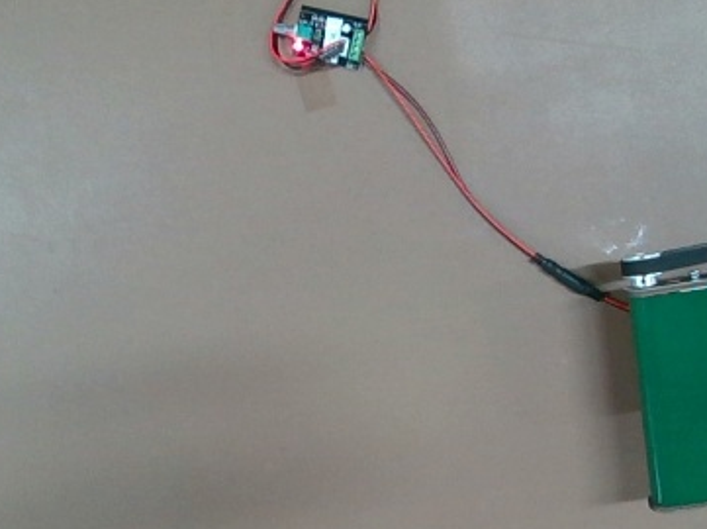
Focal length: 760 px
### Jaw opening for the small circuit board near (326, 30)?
I'd put it at 1.9 in.

